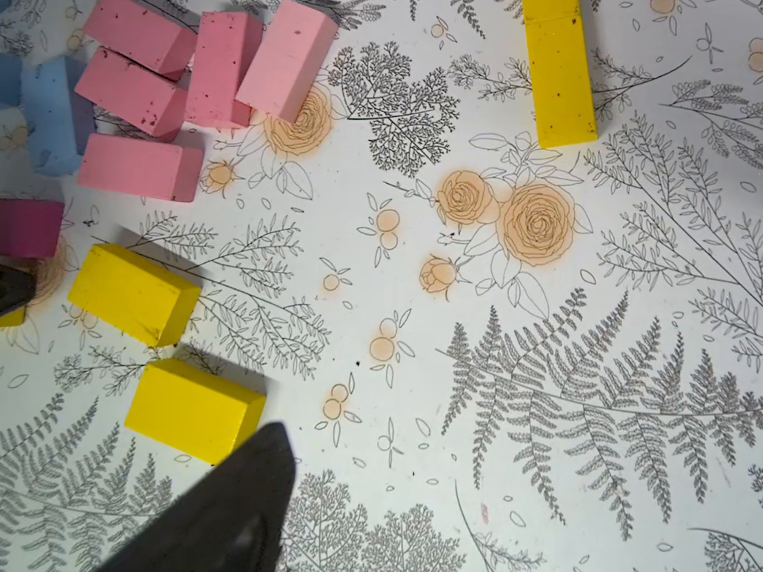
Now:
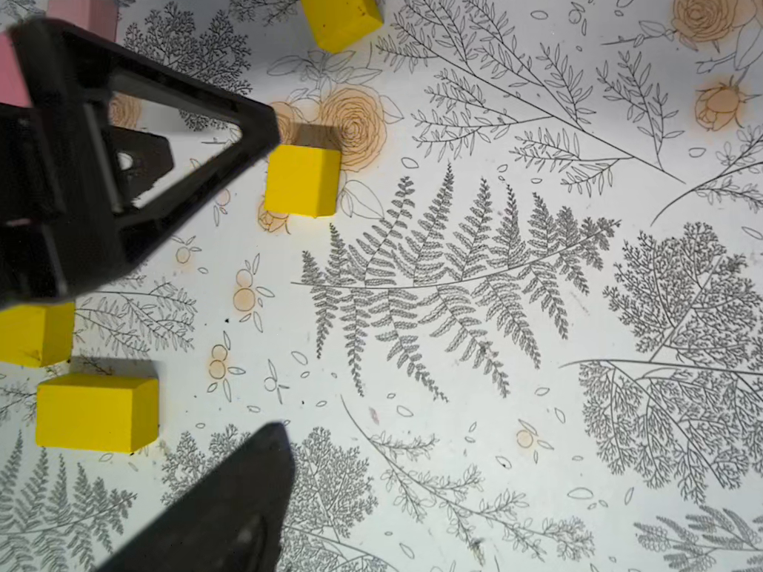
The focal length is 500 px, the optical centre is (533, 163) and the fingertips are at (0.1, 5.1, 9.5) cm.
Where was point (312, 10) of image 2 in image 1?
[544, 109]
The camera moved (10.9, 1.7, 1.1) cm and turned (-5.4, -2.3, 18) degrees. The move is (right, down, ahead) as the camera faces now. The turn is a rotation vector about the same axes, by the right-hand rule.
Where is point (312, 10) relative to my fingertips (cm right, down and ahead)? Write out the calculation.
Same point in image 1: (544, 109)
Lens distortion: small
With the camera's turn undone = (544, 109) rotated by (5.4, 2.3, -18) degrees = (539, 57)
Parallax in x = 539 - 312 = 227 px
Pixels from centre = 539 - 533 = 6 px
Depth = (focal length · move right - pixels from centre · move ahead) / parallax = (500 · 10.9 - 6 · 1.1) / 227 = (5450 - 6.6) / 227 = 5443.4 / 227 = 24.0 cm
Right of the camera ≈ -10.6 cm
Down from the camera ≈ -6.9 cm
From the fingertips = (right, down, depth) - fingertips = (-10.6, -6.9, 24.0) - (0.1, 5.1, 9.5) = (-10.7, -12.0, 14.5) cm
Would closing now pinch that exact spot? no
